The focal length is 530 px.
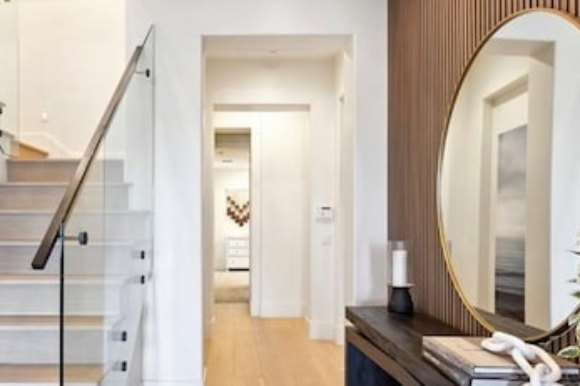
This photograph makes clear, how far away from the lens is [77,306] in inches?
76.4

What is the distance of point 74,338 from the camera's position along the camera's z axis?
75.1 inches

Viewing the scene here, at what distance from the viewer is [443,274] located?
2645 mm

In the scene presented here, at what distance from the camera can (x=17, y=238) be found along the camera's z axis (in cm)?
324

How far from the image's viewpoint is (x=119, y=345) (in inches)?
96.9

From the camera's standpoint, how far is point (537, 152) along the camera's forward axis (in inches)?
75.2

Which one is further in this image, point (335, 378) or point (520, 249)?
point (335, 378)

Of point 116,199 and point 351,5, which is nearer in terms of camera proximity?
point 116,199

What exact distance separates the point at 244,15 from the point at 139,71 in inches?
32.7

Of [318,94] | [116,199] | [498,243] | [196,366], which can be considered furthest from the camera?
[318,94]

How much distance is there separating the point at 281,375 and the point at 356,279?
1207mm

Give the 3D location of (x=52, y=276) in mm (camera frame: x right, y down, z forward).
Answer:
(-1305, 457, 2749)

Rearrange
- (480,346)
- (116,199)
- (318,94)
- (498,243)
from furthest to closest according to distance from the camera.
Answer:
1. (318,94)
2. (116,199)
3. (498,243)
4. (480,346)

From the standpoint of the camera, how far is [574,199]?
1.69m

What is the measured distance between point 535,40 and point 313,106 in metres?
3.78

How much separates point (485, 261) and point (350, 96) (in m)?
2.06

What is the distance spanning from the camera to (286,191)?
651 cm

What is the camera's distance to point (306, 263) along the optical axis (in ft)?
20.4

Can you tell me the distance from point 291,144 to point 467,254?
14.1 feet

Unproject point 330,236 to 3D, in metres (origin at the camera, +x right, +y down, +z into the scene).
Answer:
(0.42, 0.48, 5.78)

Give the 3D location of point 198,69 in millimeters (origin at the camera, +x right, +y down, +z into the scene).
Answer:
(-617, -814, 3503)

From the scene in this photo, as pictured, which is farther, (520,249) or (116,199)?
(116,199)

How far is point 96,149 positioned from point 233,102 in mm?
3322
